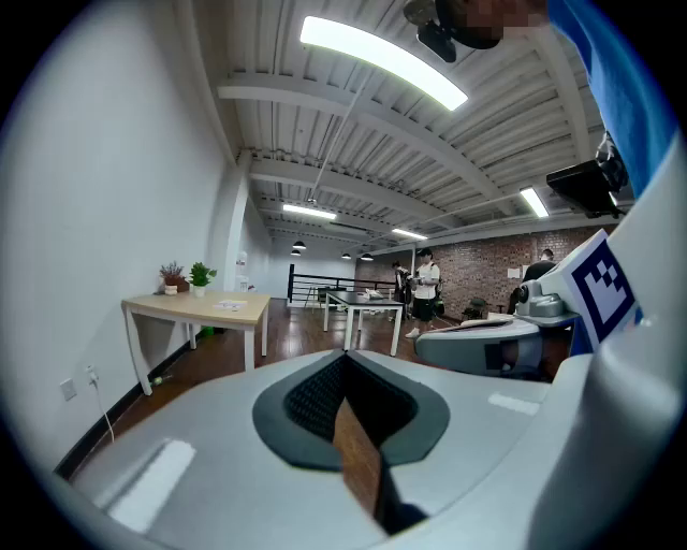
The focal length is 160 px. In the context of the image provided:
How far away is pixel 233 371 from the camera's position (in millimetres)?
1294

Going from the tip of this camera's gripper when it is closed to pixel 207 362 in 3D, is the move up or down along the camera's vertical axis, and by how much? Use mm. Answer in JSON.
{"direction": "down", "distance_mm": 939}

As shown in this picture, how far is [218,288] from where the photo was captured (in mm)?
2004

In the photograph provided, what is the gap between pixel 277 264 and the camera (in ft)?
17.450

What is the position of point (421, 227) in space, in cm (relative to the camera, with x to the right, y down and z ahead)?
(254.7, -135.4, 475.9)

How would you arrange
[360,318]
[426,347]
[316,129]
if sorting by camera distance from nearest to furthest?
[426,347] < [316,129] < [360,318]

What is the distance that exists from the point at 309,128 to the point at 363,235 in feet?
12.971

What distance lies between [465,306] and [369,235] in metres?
3.660

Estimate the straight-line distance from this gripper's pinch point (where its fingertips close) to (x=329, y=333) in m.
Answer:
2.889

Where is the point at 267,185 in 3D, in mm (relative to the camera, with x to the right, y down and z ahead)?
(-1756, -2017, 3417)

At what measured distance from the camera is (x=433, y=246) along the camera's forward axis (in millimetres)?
5036

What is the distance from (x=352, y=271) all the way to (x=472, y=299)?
12.893 ft

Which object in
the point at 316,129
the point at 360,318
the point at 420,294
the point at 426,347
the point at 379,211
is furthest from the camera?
the point at 379,211

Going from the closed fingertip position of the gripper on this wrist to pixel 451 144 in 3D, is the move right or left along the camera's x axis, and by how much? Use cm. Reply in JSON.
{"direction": "right", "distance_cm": 153.6}

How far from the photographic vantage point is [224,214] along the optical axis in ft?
6.624

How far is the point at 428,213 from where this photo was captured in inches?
138.07

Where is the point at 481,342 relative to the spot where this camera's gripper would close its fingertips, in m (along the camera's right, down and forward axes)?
(0.095, 0.000, -0.019)

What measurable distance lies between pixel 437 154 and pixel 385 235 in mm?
3716

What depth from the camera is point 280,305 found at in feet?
14.709

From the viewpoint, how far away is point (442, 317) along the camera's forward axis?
4339 mm

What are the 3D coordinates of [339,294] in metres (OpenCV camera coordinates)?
(-0.025, 0.387, 2.444)

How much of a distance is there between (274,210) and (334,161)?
248.4cm

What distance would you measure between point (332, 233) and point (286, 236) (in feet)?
5.262

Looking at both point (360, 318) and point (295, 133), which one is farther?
point (360, 318)

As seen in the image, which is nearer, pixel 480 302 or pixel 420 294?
pixel 420 294

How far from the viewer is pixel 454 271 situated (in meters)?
4.199

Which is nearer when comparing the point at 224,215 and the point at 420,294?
the point at 224,215
